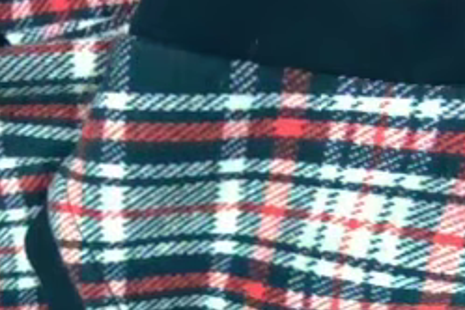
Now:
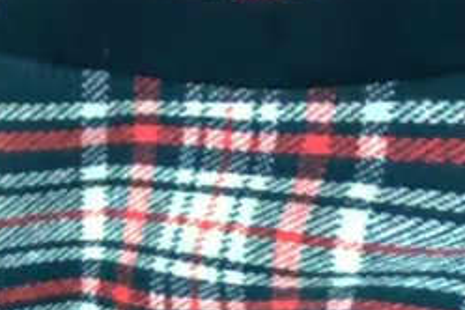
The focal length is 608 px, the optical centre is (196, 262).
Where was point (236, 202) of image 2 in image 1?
[387, 201]
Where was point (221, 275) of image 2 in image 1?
[367, 276]
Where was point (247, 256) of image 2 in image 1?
[399, 258]
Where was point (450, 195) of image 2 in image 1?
out of view
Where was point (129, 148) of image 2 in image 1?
[271, 142]
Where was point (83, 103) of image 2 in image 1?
[229, 95]
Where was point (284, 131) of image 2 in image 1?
[445, 129]
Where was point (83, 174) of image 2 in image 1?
[220, 167]
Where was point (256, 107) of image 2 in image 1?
[416, 103]
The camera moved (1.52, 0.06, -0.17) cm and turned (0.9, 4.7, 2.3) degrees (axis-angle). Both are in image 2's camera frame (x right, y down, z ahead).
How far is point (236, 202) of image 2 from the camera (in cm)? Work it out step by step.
Same point in image 1: (387, 201)
Lens distortion: small
Without the rotation = (387, 201) rotated by (-0.9, -4.7, -2.3) degrees = (331, 205)
Shift in x = 331 - 236 = 95 px
Pixels from centre = 331 - 196 = 135 px
Depth = (focal length * move right - pixels from centre * move ahead) / shift = (608 * 1.52 - 135 * (-0.17)) / 95 = (924.16 - (-22.95)) / 95 = 947.11 / 95 = 10.0 cm
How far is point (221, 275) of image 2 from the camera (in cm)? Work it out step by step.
Same point in image 1: (367, 276)
Lens distortion: small
Without the rotation = (367, 276) rotated by (-0.9, -4.7, -2.3) degrees = (315, 279)
Shift in x = 315 - 221 = 94 px
Pixels from centre = 315 - 196 = 119 px
Depth = (focal length * move right - pixels from centre * move ahead) / shift = (608 * 1.52 - 119 * (-0.17)) / 94 = (924.16 - (-20.23)) / 94 = 944.39 / 94 = 10.0 cm
